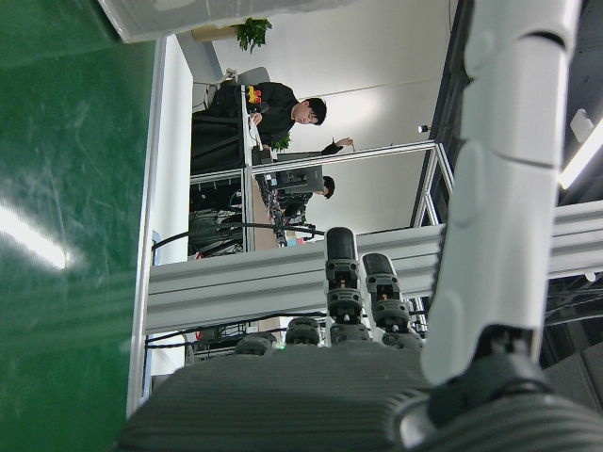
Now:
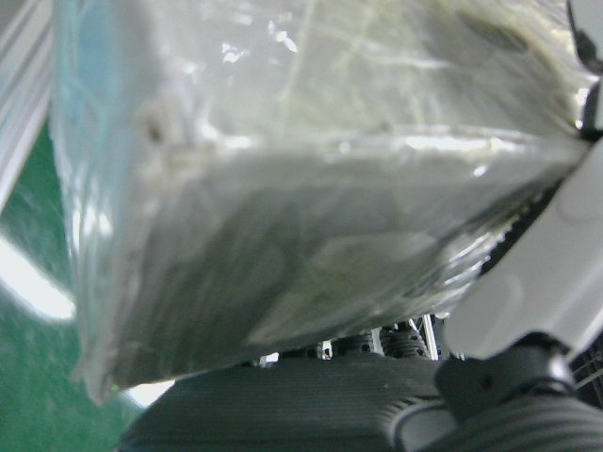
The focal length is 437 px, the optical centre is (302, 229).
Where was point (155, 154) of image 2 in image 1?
out of view
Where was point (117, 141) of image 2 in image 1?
out of view
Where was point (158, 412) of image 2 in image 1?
on the gripper
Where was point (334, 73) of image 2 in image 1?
out of view
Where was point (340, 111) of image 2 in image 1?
out of view
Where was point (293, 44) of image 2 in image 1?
out of view
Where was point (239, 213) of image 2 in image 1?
out of view
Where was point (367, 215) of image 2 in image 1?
out of view
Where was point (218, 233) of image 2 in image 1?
out of view
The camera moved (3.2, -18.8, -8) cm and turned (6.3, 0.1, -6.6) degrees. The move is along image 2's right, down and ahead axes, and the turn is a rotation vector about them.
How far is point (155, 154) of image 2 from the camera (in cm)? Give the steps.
In image 1: out of view, so can't triangulate
Estimated depth ≈ 6.5 cm
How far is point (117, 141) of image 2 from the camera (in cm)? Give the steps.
In image 1: out of view, so can't triangulate
Estimated depth ≈ 7.1 cm
